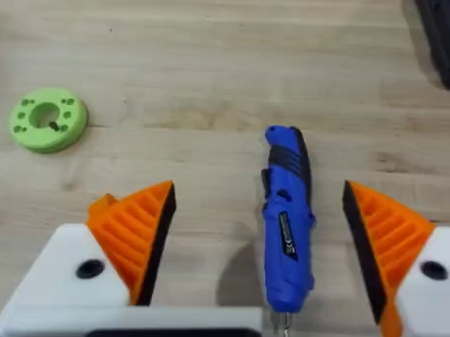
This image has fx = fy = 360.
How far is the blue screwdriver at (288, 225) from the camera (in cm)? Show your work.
True span ~ 20.1 cm
Endpoints: (285, 127), (292, 315)
Span in the image = sqrt((292 - 285)**2 + (315 - 127)**2) = 188 px
Depth = focal length * true span / span in the image = 360 * 20.1 / 188 = 38.5 cm
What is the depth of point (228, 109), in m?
0.465
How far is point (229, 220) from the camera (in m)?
0.409
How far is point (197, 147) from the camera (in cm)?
44.5
